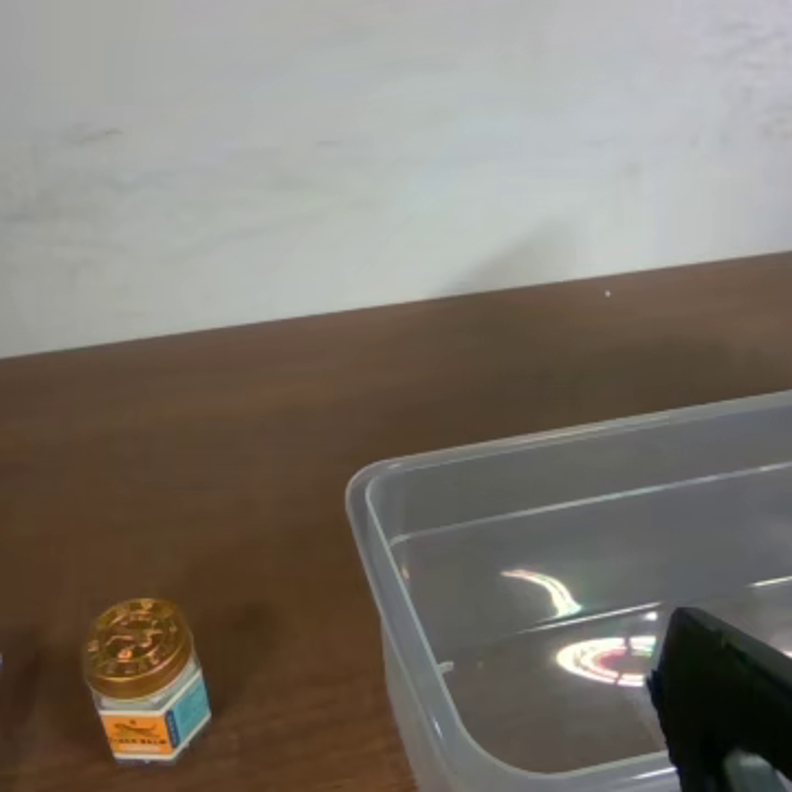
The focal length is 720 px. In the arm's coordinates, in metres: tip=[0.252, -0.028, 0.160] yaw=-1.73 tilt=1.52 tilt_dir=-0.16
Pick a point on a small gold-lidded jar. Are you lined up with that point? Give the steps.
Small gold-lidded jar: pixel (144, 674)
Going straight down, the gripper lands: below the picture
Offset right in the picture ~ -0.068 m
Offset up in the picture ~ 0.102 m
Picture right, in the arm's axes = (cos(yaw), sin(yaw)) = (cos(-1.73), sin(-1.73)) = (-0.159, -0.987)
Picture up, in the arm's axes = (-sin(yaw), cos(yaw)) = (0.987, -0.159)
Move = offset right * picture right + offset up * picture up = -0.068 * (-0.159, -0.987) + 0.102 * (0.987, -0.159) = (0.111, 0.051) m
New position = tip + move = (0.252, -0.028) + (0.111, 0.051) = (0.363, 0.023) m
Distance to move = sqrt(0.111**2 + 0.051**2) = 0.122 m
Lined up (within 0.02 m)? 0.122 >= 0.02, so no
